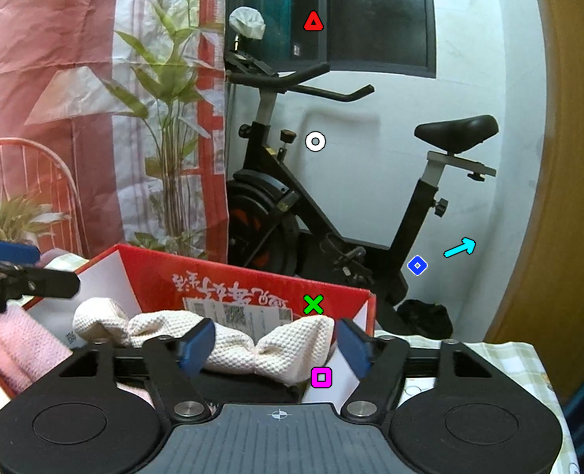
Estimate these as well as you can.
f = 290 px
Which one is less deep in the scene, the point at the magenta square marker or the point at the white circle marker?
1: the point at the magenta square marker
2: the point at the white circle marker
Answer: 1
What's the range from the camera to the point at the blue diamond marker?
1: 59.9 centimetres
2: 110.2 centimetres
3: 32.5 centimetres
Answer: 2
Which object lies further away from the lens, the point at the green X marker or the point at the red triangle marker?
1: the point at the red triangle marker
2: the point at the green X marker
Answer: 1
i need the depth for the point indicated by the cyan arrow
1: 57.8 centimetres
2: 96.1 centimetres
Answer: 2
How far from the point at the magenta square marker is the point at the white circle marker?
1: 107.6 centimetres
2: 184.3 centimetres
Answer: 1
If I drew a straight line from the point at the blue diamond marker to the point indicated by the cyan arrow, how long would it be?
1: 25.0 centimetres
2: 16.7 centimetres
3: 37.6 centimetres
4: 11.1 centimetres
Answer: 1
